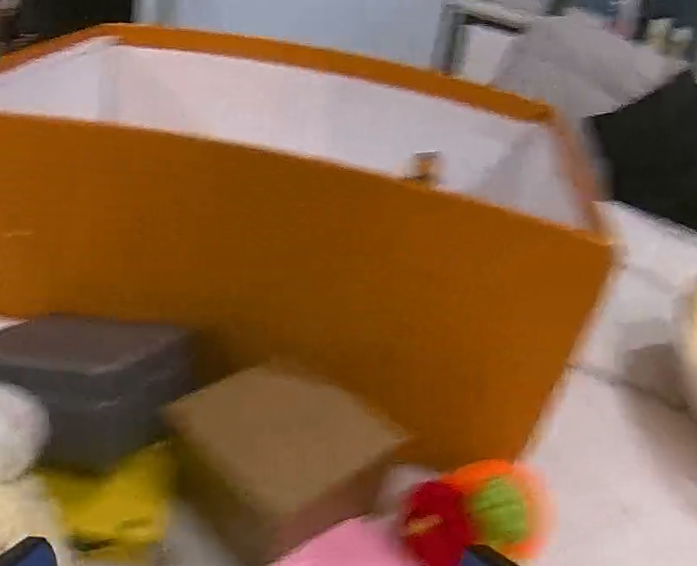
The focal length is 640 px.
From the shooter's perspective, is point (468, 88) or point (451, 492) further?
point (468, 88)

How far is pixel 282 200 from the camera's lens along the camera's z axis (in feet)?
0.69

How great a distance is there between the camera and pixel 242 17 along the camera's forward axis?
1791 mm

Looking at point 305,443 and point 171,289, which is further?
point 171,289

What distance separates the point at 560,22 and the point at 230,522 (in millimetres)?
973

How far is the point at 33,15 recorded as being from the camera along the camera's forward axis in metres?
2.48

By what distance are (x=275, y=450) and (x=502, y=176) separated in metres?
0.27

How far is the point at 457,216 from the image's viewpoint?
0.667 ft

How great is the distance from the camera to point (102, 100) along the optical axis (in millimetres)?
406

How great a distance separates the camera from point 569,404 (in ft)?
1.04

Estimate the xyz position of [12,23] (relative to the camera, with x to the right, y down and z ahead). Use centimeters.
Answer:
(-141.5, -121.7, 242.5)

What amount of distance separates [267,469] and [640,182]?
31.76 inches

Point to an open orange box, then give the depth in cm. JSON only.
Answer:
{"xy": [253, 264], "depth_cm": 22.4}

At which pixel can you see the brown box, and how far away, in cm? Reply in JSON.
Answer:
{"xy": [278, 452], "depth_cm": 19.2}

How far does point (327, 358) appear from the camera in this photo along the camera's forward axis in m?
0.24

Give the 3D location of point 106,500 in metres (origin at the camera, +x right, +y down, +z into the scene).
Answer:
(-0.078, 0.070, 0.191)

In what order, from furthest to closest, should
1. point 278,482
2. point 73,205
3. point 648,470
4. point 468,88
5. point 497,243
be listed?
point 468,88, point 648,470, point 73,205, point 497,243, point 278,482

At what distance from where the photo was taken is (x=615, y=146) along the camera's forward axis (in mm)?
851

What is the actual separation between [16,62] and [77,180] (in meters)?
0.14
